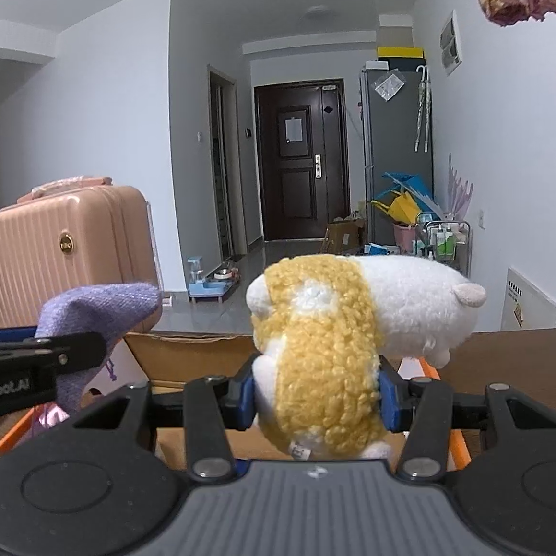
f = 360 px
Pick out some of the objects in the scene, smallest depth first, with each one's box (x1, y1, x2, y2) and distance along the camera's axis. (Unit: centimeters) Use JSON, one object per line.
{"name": "cardboard box", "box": [125, 333, 405, 470], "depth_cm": 36.6}
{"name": "metal utility cart", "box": [416, 213, 472, 278], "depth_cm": 181.9}
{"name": "yellow umbrella", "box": [371, 191, 421, 225], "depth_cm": 240.0}
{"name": "gray refrigerator", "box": [360, 70, 435, 245], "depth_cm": 261.1}
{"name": "cardboard box", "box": [320, 219, 366, 255], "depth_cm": 414.7}
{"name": "brown door", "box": [255, 80, 349, 240], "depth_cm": 431.6}

